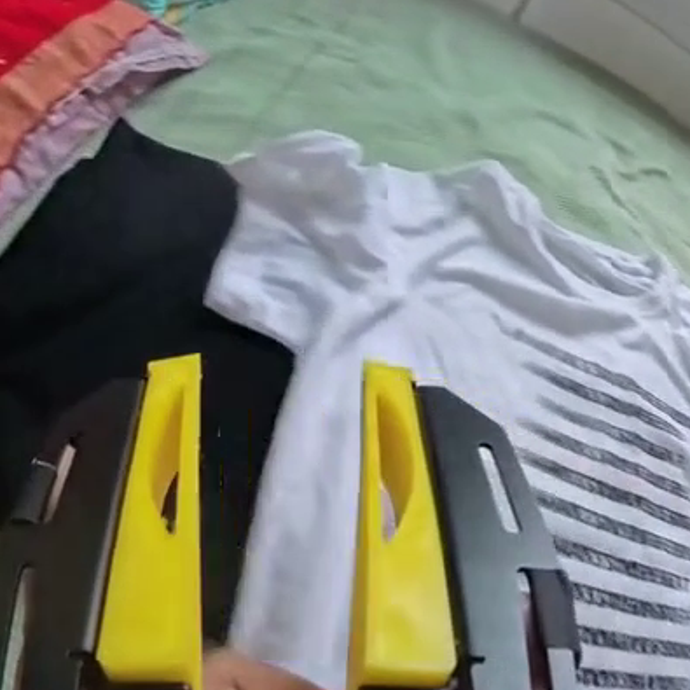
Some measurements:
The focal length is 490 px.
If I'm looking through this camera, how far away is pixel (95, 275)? Around 28.5 centimeters
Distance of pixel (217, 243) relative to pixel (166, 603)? Around 30.8 centimeters
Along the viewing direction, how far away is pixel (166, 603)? Around 6.4 centimeters
